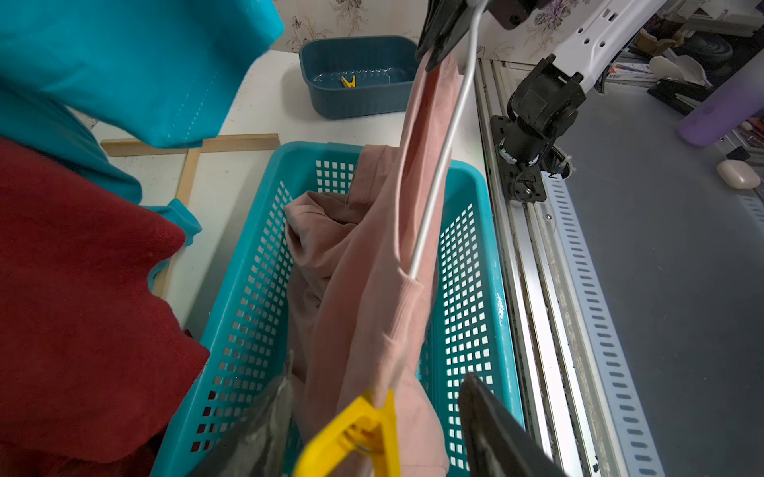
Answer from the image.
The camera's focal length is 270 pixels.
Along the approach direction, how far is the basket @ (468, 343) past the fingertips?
0.138 m

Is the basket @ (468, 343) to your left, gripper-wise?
no

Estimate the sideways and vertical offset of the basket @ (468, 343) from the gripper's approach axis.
right 0.094 m, down 0.131 m

